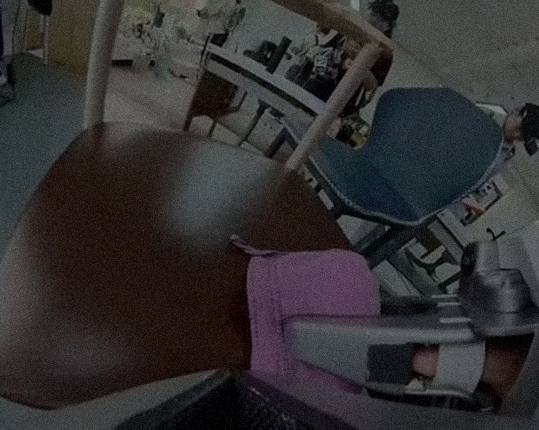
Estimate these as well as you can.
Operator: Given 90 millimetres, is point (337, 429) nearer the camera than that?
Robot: yes
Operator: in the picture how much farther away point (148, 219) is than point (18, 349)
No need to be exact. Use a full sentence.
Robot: Point (148, 219) is more remote from the camera than point (18, 349) by 117 millimetres.
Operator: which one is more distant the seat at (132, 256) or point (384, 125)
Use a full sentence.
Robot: Ranking the seat at (132, 256) and point (384, 125) by depth, the farther comes out as point (384, 125).
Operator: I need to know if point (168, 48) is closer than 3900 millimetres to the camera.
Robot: yes
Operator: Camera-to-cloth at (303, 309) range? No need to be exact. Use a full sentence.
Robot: Looking through the camera, the cloth at (303, 309) is about 138 millimetres away.
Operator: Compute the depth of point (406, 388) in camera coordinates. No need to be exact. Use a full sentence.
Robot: In this image, the depth of point (406, 388) is roughly 81 millimetres.
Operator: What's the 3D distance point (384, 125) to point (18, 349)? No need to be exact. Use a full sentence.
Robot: Measured point to point, point (384, 125) and point (18, 349) are 981 millimetres apart.
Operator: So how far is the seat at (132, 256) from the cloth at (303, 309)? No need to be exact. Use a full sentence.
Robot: A string stretched from the seat at (132, 256) to the cloth at (303, 309) would measure 128 millimetres.
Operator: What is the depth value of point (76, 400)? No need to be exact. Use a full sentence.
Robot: Point (76, 400) lies at roughly 70 millimetres from the camera.
